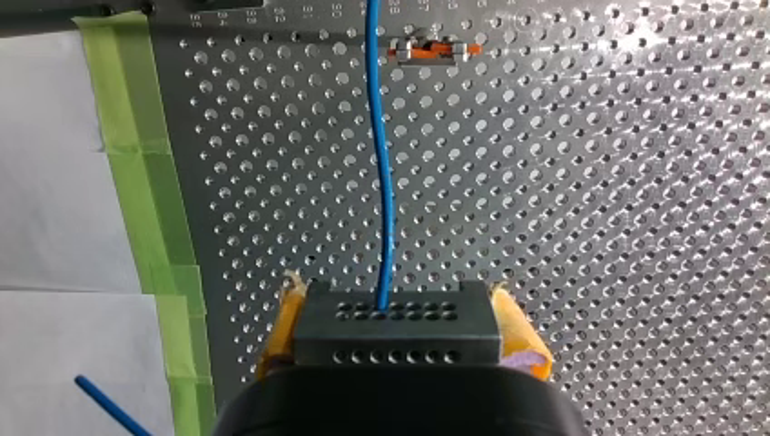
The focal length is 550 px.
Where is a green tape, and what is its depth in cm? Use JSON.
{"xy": [117, 35], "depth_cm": 39.0}
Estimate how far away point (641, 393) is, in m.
0.479
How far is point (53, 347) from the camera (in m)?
0.486
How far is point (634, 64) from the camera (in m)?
0.387
